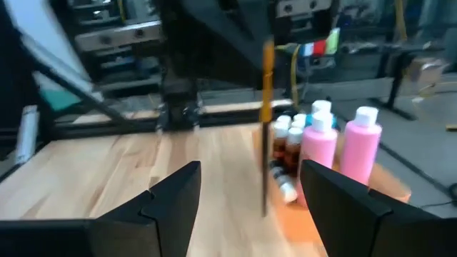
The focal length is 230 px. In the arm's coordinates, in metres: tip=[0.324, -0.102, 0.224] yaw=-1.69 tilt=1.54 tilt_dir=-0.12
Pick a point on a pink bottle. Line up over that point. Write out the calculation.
Pink bottle: pixel (362, 131)
Where the gripper would land: (255, 167)
Gap right in the picture ≈ 0.183 m
Gap up in the picture ≈ 0.228 m
Picture right, in the arm's axes = (cos(yaw), sin(yaw)) = (cos(-1.69), sin(-1.69)) = (-0.119, -0.993)
Picture up, in the arm's axes = (-sin(yaw), cos(yaw)) = (0.993, -0.119)
Move = gap right × picture right + gap up × picture up = 0.183 × (-0.119, -0.993) + 0.228 × (0.993, -0.119) = (0.205, -0.209) m
New position = tip + move = (0.324, -0.102) + (0.205, -0.209) = (0.529, -0.311) m
Distance to move = √(0.205² + (-0.209)²) = 0.293 m
Lined up already (within 0.02 m)? 0.293 ≥ 0.02, so no
